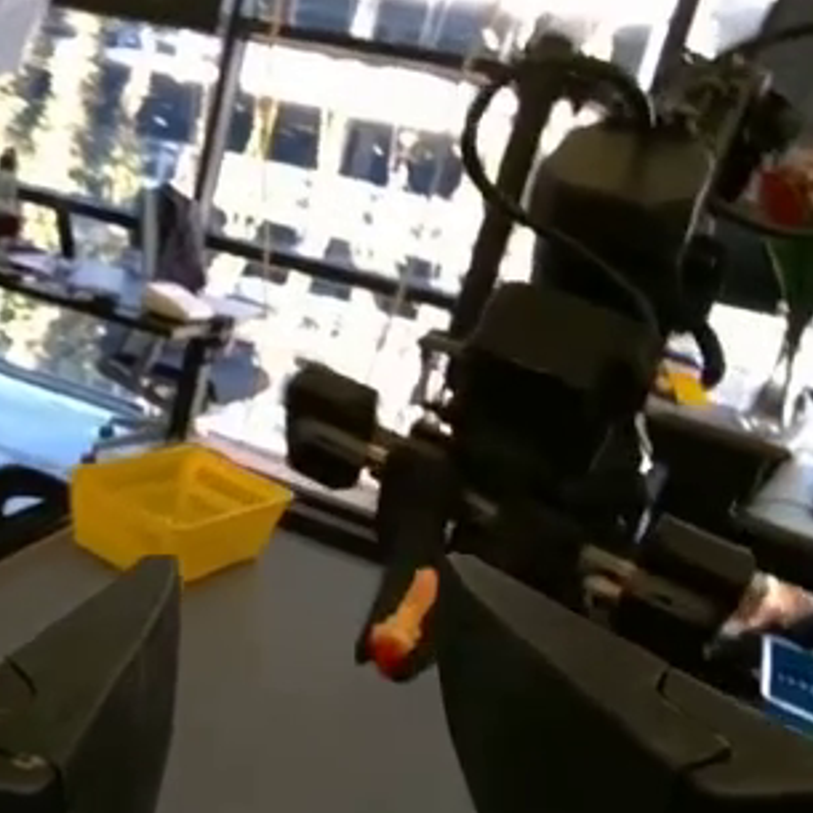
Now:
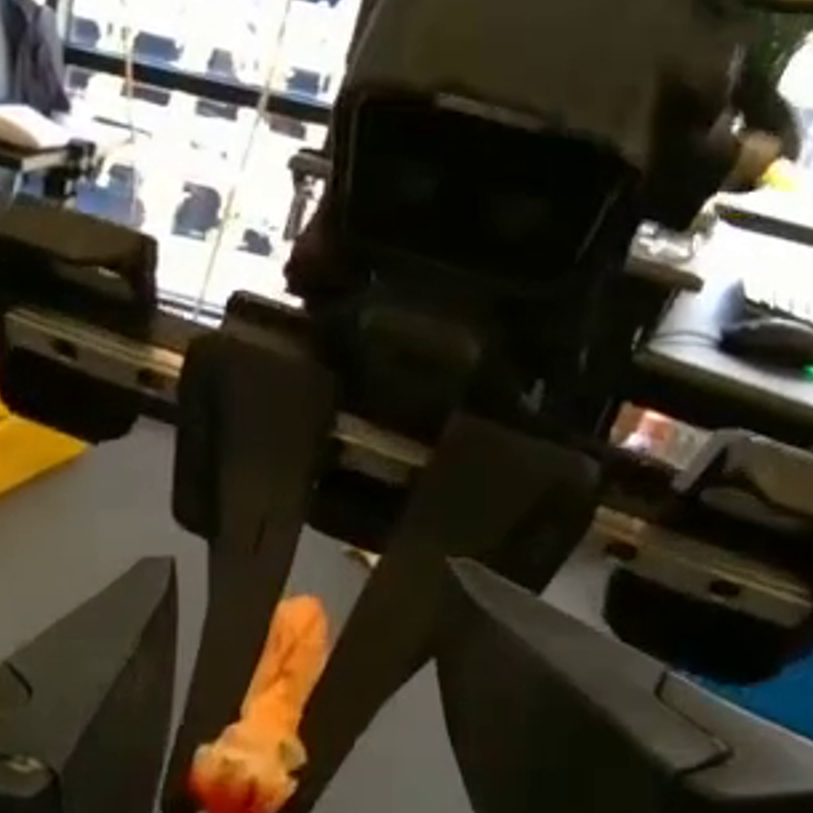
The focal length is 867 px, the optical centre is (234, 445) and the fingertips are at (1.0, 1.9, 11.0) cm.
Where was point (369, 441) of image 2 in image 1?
[478, 503]
